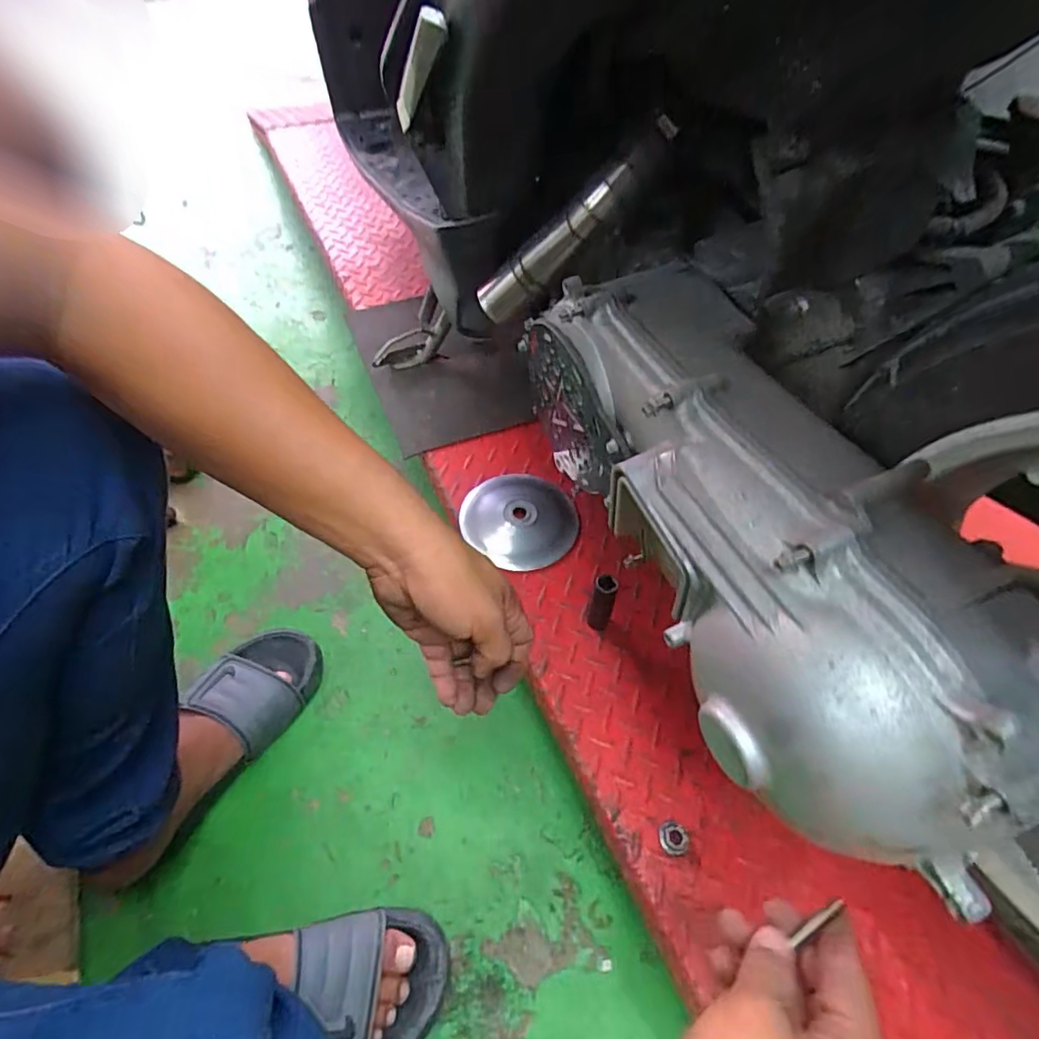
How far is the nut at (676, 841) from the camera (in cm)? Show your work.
Edge pixels: (673, 821), (673, 857)
Physical span ~ 3.0 cm
Apparent span = 857 - 821 = 36 px
Focal length ~ 570 px
Distance = focal length * physical span / apparent span = 570 * 3.0 / 36 = 47.5 cm
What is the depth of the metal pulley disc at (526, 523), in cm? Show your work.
Edge pixels: (458, 523), (579, 523)
Physical span ~ 14.2 cm
Apparent span = 579 - 458 = 121 px
Distance = focal length * physical span / apparent span = 570 * 14.2 / 121 = 66.9 cm
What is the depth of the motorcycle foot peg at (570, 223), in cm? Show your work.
Edge pixels: (675, 125), (486, 318)
Physical span ~ 22.2 cm
Apparent span = sqrt((675 - 486)**2 + (318 - 125)**2) = 270 px
Distance = focal length * physical span / apparent span = 570 * 22.2 / 270 = 46.9 cm
